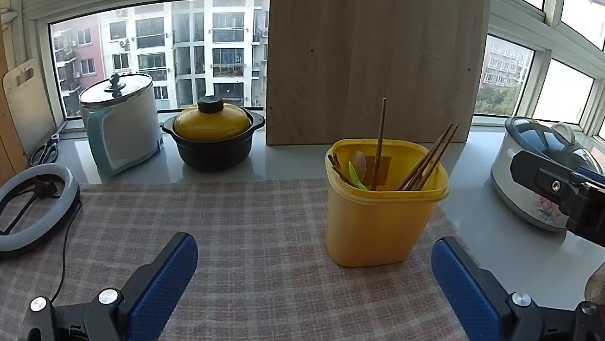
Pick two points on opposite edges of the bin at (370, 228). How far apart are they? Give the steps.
Actual span ~ 16.8 cm
Edges: (386, 140), (387, 263)
Span in the image = sqrt((387 - 386)**2 + (263 - 140)**2) = 123 px
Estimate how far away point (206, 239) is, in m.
0.380
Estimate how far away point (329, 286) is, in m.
0.336
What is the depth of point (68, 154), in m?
0.503
